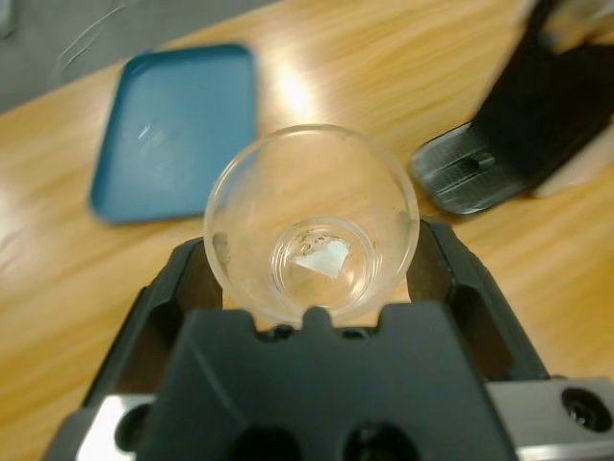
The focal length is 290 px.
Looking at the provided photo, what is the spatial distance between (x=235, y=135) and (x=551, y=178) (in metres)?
0.307

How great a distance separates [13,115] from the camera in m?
0.372

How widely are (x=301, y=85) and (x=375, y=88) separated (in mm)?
88

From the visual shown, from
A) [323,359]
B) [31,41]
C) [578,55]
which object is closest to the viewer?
[323,359]

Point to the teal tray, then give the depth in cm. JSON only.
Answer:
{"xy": [173, 129], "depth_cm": 33.6}

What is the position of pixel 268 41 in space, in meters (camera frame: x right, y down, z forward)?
(-0.050, -0.246, 0.390)

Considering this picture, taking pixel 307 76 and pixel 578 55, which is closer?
pixel 578 55

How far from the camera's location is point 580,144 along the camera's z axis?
201 millimetres

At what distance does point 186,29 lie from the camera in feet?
5.633

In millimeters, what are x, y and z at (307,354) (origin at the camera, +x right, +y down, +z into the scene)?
(0, 22, 49)

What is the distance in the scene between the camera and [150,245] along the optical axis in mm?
279

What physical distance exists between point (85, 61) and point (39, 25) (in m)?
0.681

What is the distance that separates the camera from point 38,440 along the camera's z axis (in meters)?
0.213

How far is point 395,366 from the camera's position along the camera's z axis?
4.6 cm

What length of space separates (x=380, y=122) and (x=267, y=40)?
199 mm

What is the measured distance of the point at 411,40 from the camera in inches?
14.64

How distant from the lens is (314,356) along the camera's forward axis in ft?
0.159

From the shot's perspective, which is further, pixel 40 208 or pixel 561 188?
pixel 40 208

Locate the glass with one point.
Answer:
[312,225]
